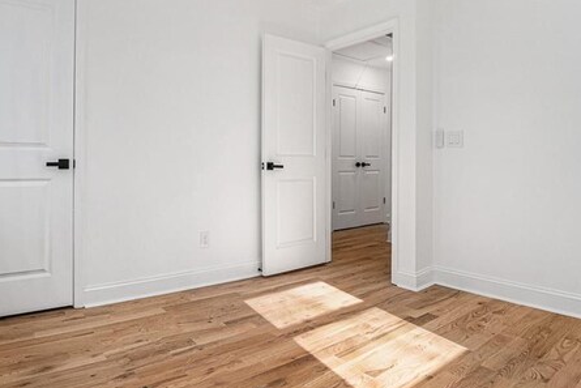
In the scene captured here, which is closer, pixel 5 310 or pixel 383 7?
pixel 5 310

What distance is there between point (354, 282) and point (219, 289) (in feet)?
3.59

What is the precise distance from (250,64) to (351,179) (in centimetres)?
309

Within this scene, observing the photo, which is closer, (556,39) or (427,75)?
(556,39)

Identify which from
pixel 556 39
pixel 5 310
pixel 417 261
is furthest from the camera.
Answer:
pixel 417 261

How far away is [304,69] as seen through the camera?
3.47 meters

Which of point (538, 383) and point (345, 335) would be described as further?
point (345, 335)

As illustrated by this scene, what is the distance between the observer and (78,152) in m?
2.36

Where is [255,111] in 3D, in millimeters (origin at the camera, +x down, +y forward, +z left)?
(-715, 3240, 313)

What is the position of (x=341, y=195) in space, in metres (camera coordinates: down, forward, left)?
(0.00, 5.72, -0.72)

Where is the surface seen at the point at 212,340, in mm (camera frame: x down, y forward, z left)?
(787, 2112, 434)

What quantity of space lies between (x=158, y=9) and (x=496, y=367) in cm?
296

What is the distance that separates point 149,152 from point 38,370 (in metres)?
1.47

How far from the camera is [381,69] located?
6231mm

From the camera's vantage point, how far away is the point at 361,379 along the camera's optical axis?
5.93 feet

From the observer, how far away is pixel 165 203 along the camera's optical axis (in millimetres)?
2772

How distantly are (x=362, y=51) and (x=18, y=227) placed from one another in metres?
4.64

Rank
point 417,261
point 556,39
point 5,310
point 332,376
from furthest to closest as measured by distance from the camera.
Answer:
point 417,261
point 556,39
point 5,310
point 332,376

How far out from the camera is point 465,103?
3.08 m

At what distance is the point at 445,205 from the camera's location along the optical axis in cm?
324

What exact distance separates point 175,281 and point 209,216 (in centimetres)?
55

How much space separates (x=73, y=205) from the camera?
238 cm

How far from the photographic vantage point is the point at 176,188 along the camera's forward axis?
2824 millimetres
